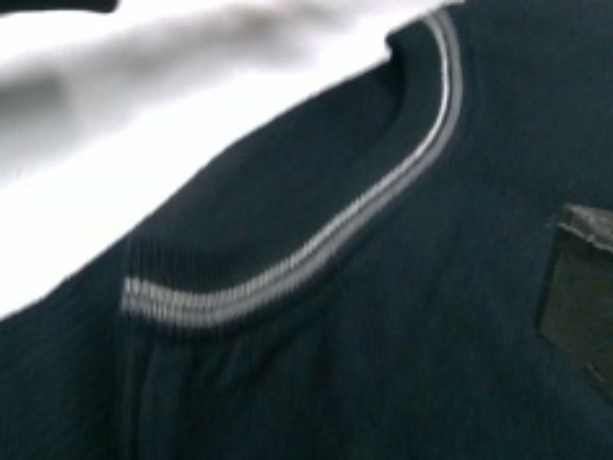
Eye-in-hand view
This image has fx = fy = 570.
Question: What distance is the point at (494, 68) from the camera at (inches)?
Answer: It's roughly 9.9 inches from the lens.

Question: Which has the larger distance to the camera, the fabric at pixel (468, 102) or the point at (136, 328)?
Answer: I think the fabric at pixel (468, 102).

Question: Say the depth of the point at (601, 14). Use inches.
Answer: Estimated at 10.5 inches.

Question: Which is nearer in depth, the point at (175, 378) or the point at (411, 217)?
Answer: The point at (175, 378) is nearer.

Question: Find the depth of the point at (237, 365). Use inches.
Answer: 5.8 inches, roughly.

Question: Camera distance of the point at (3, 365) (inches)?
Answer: Roughly 5.8 inches from the viewpoint.

